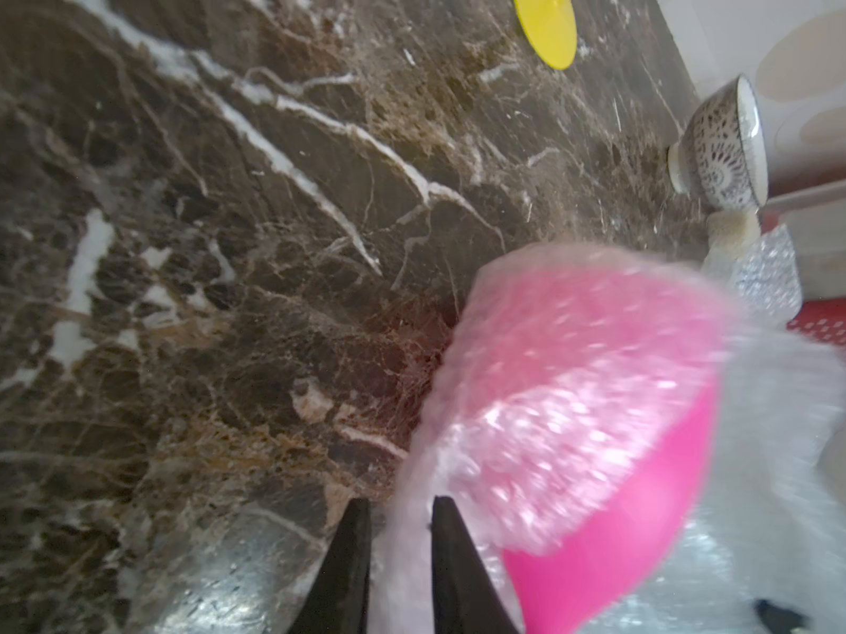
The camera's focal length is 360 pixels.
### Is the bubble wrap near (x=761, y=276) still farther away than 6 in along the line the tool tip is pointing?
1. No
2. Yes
2

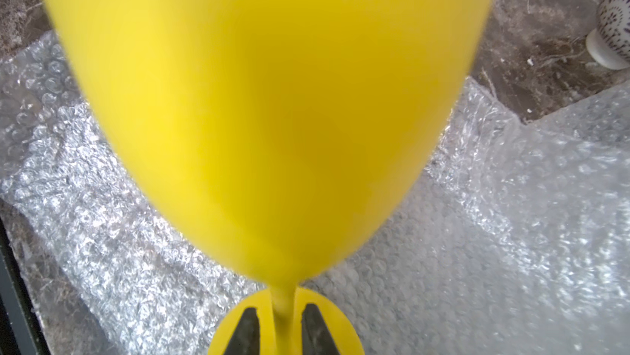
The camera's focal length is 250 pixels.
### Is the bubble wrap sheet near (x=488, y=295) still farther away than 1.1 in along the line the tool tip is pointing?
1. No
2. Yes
2

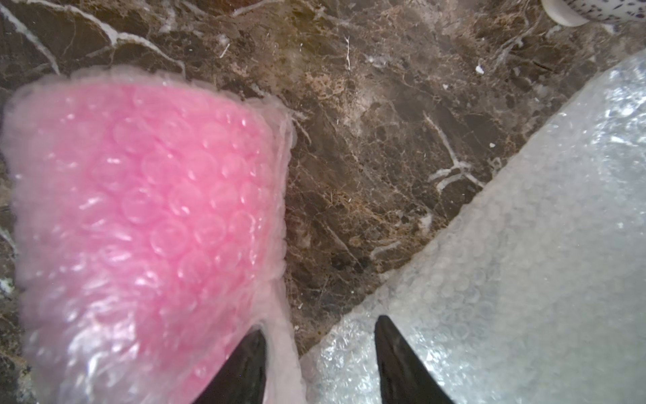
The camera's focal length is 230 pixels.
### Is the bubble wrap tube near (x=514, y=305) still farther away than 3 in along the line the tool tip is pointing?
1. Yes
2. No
2

